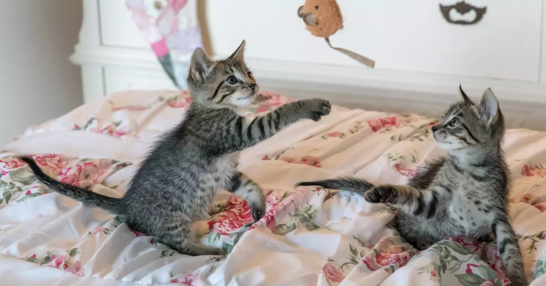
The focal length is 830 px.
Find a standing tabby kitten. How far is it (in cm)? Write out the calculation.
Pixel: (196, 156)
Edges: (126, 221), (322, 100)
Apparent span = sqrt((322 - 126)**2 + (221 - 100)**2) = 230 px
True span ~ 26.0 cm
Distance = focal length * true span / apparent span = 830 * 26.0 / 230 = 93.8 cm
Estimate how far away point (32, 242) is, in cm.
90.6
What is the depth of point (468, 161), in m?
0.87
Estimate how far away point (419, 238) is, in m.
0.91
